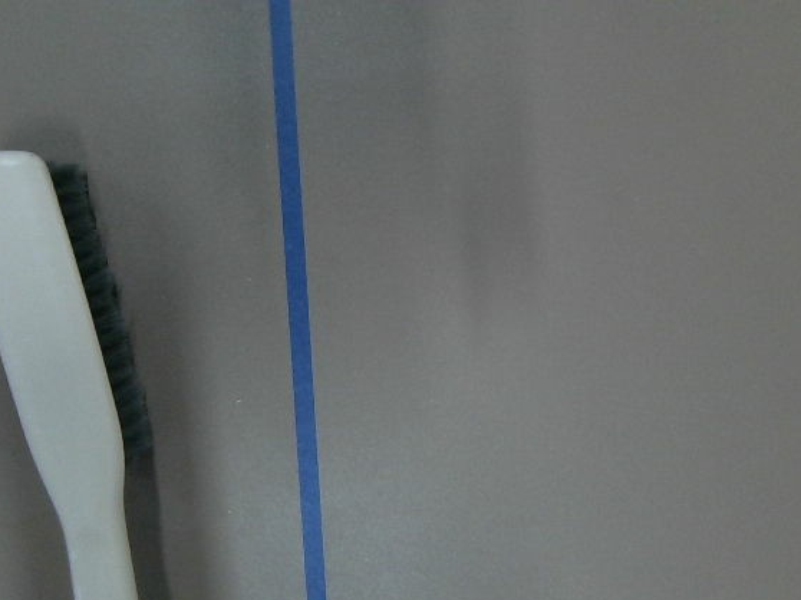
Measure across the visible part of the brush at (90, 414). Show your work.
Real size ≈ 5.7 cm
Edge pixels: (24, 432), (144, 400)
Size in pixels = √((144 - 24)² + (432 - 400)²) = 124 px
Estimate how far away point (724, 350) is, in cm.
34.3
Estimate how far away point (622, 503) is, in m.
0.347
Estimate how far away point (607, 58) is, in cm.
32.4
